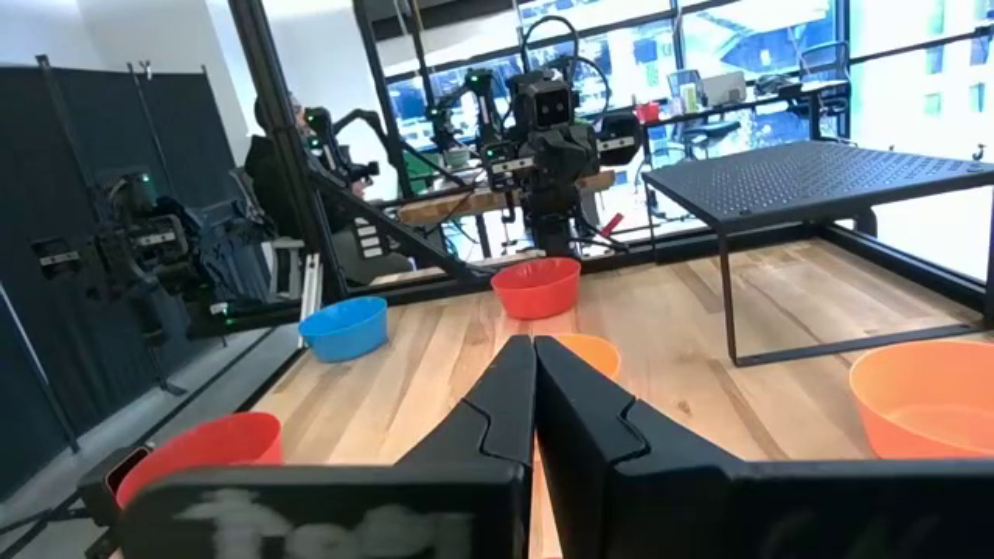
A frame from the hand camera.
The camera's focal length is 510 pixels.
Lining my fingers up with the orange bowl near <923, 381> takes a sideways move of 280 mm to the right.
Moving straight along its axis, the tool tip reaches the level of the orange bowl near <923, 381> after 197 mm.
